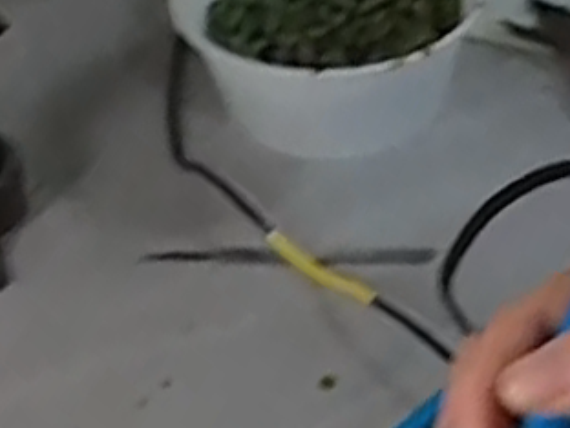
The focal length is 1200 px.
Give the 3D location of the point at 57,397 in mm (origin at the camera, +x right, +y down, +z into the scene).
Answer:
(-103, 83, 546)

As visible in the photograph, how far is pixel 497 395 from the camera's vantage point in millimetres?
285

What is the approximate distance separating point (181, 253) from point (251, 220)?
3.9 centimetres

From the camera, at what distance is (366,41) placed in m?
0.695

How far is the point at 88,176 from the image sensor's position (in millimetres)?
655

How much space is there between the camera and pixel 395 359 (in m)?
0.543

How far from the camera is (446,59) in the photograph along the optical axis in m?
0.693

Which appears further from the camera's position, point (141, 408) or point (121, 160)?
point (121, 160)

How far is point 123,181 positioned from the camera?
2.133 ft

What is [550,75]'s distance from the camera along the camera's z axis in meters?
0.710

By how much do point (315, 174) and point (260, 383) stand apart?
14.8 centimetres

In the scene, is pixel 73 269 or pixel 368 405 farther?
pixel 73 269

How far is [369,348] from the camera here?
55.1 centimetres

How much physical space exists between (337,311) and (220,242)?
76mm

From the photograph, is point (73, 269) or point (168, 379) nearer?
point (168, 379)

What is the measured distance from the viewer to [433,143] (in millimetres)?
658

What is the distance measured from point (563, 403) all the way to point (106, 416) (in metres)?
0.297

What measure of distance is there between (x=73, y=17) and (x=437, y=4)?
250 mm

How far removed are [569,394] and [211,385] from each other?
286 millimetres

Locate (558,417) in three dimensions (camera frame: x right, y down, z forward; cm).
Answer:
(6.3, 4.7, 28.0)

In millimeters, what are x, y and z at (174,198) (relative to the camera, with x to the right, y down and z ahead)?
(-58, -8, 633)
